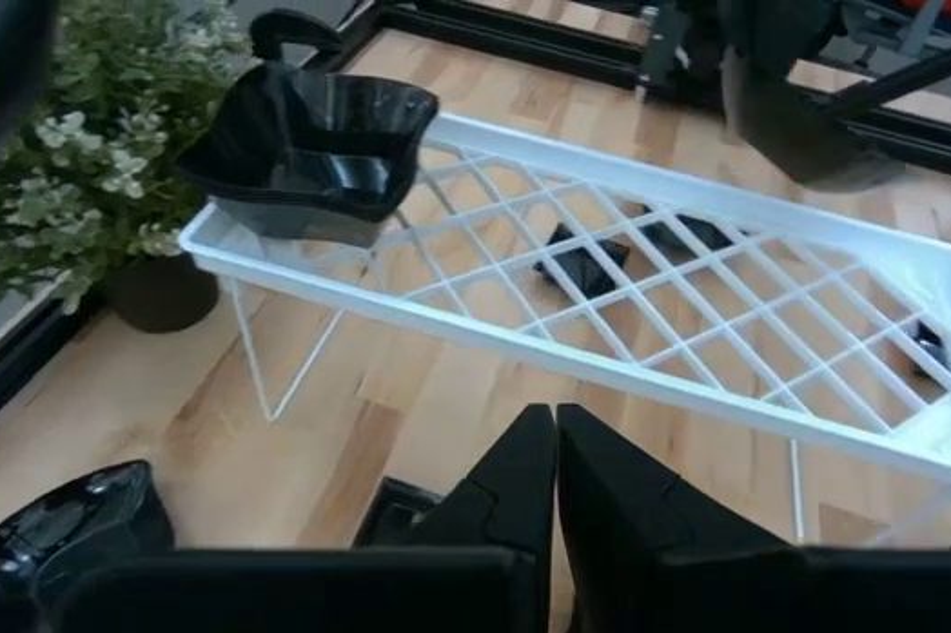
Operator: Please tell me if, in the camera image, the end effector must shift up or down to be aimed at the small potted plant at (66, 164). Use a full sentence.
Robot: Going by the hand-eye camera, the hand must shift toward the small potted plant at (66, 164) up.
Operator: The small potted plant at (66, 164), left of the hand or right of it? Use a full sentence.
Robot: From the hand's current position, the small potted plant at (66, 164) is to the left.
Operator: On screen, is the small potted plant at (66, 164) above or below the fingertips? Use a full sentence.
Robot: The small potted plant at (66, 164) appears above the fingertips in the image.
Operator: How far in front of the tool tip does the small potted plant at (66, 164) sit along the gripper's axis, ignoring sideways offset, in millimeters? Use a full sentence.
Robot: Measured along the approach axis, the fingertips are short of the small potted plant at (66, 164) by 164 mm.
